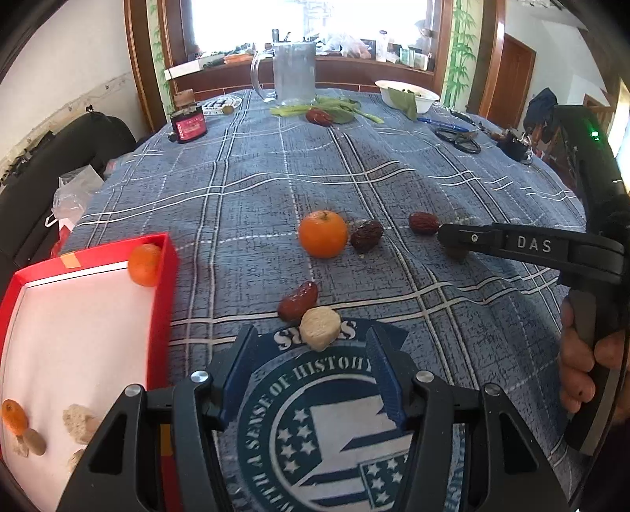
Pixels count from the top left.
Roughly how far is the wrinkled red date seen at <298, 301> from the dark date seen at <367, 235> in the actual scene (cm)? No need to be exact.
It's about 7 cm.

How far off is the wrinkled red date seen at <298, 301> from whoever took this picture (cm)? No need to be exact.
Its depth is about 14 cm.

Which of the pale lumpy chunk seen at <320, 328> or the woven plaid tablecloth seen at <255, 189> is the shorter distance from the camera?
The pale lumpy chunk, it seems.

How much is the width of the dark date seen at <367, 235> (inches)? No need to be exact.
Just about 1 in.

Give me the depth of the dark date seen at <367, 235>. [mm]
Close to 172 mm.

